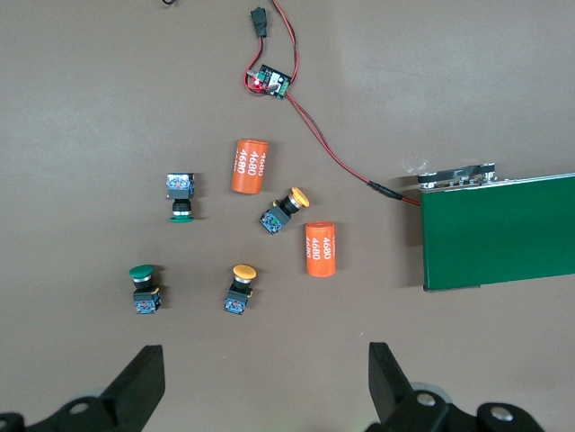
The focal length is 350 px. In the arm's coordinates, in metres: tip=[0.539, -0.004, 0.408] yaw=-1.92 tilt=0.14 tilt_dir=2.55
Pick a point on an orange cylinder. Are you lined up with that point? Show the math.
Orange cylinder: pixel (250, 152)
Going straight down, the gripper lands at: (291, 204)
Offset right in the image ≈ -0.060 m
Offset up in the image ≈ 0.080 m
Image right, in the arm's axes = (cos(yaw), sin(yaw)) = (cos(-1.92), sin(-1.92)) = (-0.342, -0.940)
Image up, in the arm's axes = (-sin(yaw), cos(yaw)) = (0.940, -0.342)
Move = offset right × image right + offset up × image up = -0.060 × (-0.342, -0.940) + 0.080 × (0.940, -0.342) = (0.096, 0.029) m
Target = tip + move = (0.539, -0.004) + (0.096, 0.029) = (0.635, 0.025) m
Length of the move = √(0.096² + 0.029²) = 0.100 m
Lined up (within 0.02 m)? 0.100 ≥ 0.02, so no
